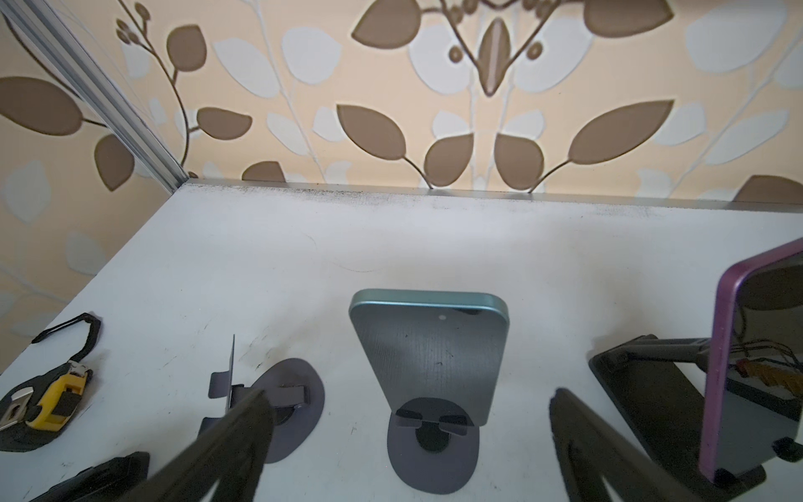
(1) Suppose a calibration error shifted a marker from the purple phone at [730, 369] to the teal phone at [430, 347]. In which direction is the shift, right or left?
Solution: left
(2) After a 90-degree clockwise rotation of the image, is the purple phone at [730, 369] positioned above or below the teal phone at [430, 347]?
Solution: below
